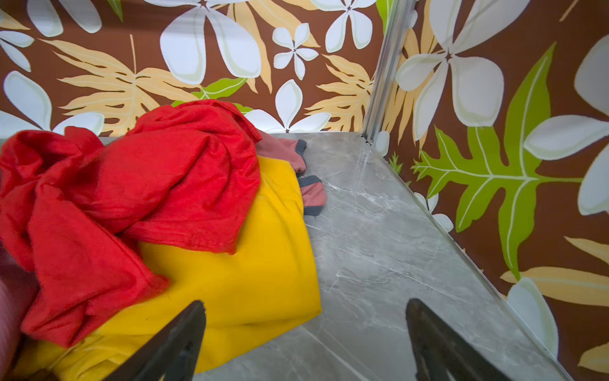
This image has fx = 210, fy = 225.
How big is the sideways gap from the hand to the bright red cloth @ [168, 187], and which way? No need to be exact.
left: 13cm
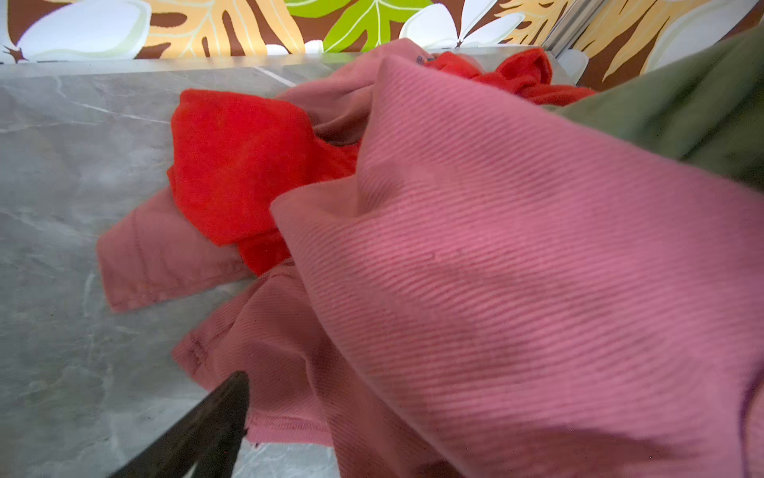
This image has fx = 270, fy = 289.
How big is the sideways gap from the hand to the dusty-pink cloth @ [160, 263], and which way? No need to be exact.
left: 15cm
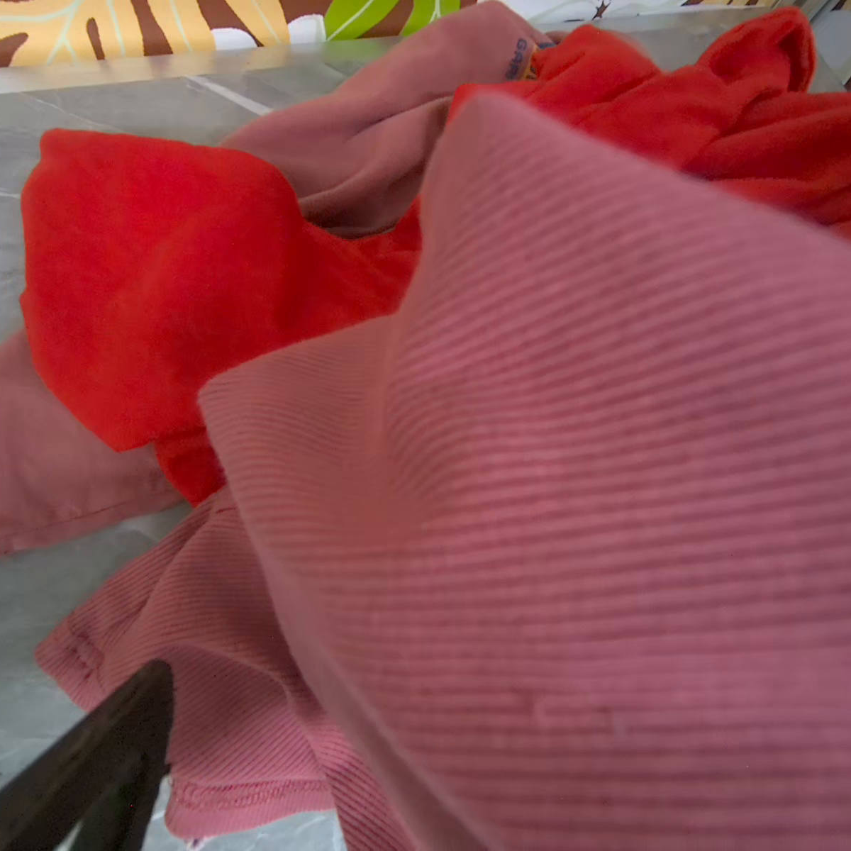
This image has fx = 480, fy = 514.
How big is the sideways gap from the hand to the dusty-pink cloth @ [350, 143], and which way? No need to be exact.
left: 2cm
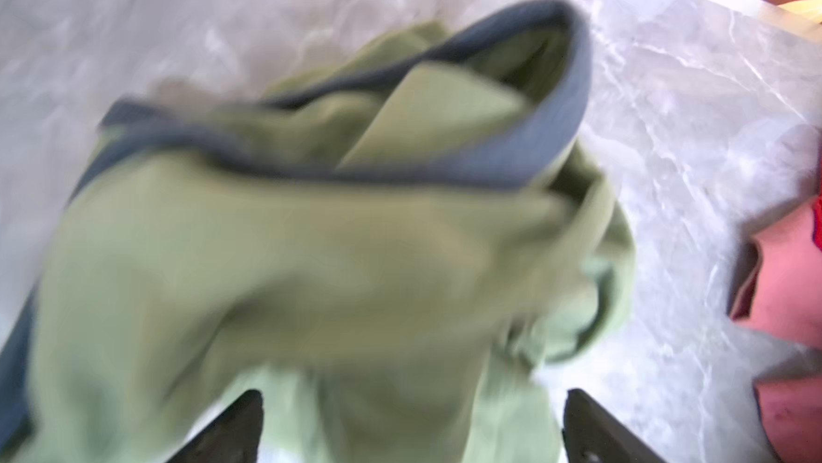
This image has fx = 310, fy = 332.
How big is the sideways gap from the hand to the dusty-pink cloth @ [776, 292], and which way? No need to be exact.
right: 23cm
